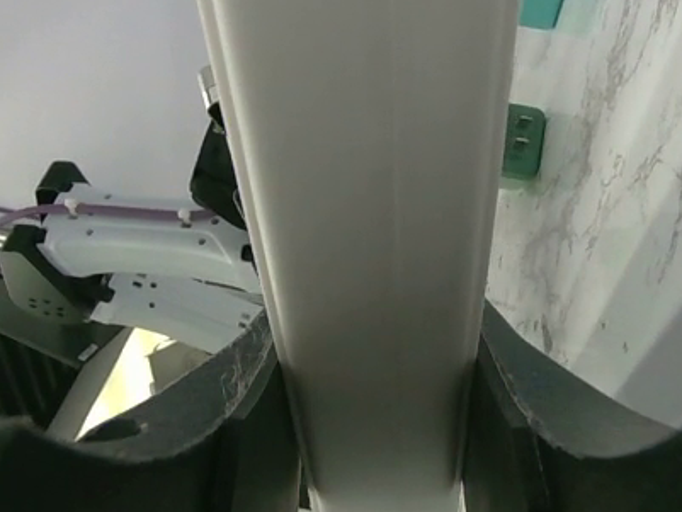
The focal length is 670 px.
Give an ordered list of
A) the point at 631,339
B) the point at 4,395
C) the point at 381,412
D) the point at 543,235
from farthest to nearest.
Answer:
the point at 4,395 → the point at 543,235 → the point at 631,339 → the point at 381,412

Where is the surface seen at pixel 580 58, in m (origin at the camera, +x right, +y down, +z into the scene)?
(0.117, -0.096, 0.311)

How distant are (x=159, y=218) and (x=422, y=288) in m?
0.457

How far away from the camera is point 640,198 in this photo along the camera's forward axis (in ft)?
0.678

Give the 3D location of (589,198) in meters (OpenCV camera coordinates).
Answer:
(0.101, -0.023, 0.262)

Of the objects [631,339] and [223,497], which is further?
[631,339]

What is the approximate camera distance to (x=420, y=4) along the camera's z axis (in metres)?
0.065

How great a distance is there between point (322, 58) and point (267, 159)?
15 millimetres

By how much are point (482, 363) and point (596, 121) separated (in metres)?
0.206

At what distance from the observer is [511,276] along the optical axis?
0.393 meters

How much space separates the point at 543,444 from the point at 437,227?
32 mm

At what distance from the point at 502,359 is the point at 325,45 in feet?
0.174

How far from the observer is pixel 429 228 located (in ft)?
0.281

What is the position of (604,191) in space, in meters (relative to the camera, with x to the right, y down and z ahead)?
(0.100, -0.024, 0.243)

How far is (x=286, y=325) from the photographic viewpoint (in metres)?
0.098

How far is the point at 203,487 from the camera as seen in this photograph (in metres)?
0.065

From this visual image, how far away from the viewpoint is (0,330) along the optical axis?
0.895m

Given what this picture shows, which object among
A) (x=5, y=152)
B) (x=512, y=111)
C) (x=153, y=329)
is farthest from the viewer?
(x=5, y=152)

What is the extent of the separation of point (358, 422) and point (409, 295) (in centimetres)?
2.9

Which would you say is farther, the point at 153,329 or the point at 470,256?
the point at 153,329

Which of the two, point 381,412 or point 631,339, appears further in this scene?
point 631,339

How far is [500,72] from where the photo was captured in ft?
0.235

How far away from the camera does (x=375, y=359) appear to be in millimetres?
101
